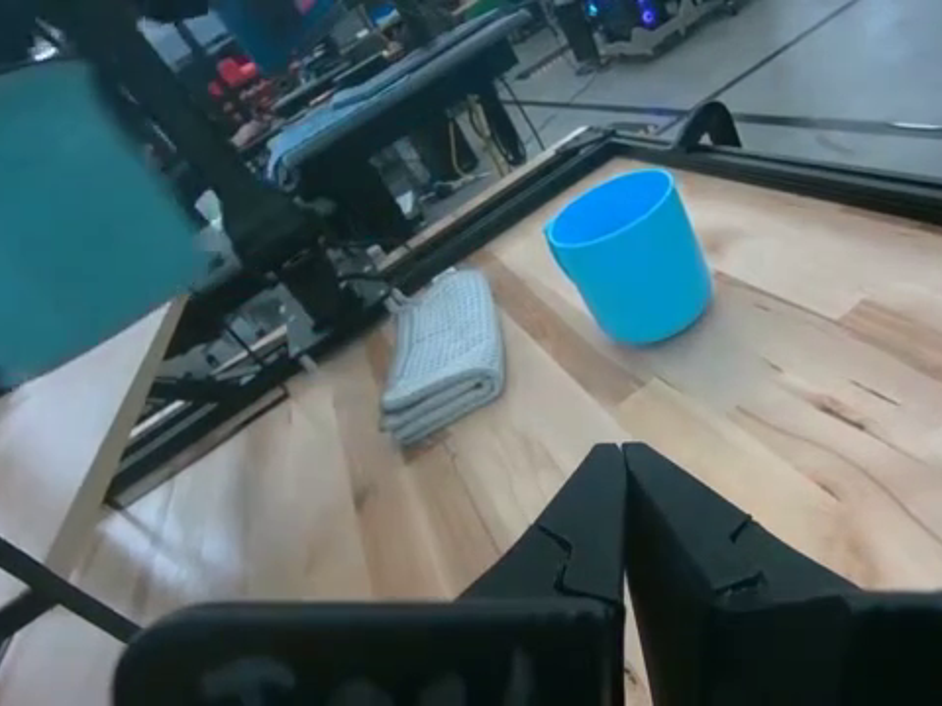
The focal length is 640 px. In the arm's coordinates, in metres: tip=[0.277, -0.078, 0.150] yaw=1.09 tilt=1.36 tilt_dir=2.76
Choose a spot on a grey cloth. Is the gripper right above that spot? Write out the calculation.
Grey cloth: at (446, 353)
Spot straight below the gripper: below the picture
Error right in the picture: about -0.176 m
Error up in the picture: about 0.349 m
Picture right, in the arm's axes = (cos(yaw), sin(yaw)) = (cos(1.09), sin(1.09)) = (0.462, 0.887)
Picture up, in the arm's axes = (-sin(yaw), cos(yaw)) = (-0.887, 0.462)
Move = error right * picture right + error up * picture up = -0.176 * (0.462, 0.887) + 0.349 * (-0.887, 0.462) = (-0.391, 0.005) m
Target = tip + move = (0.277, -0.078) + (-0.391, 0.005) = (-0.114, -0.073) m
Distance to move = sqrt((-0.391)^2 + 0.005^2) = 0.391 m
Lined up (within 0.02 m)? 0.391 >= 0.02, so no
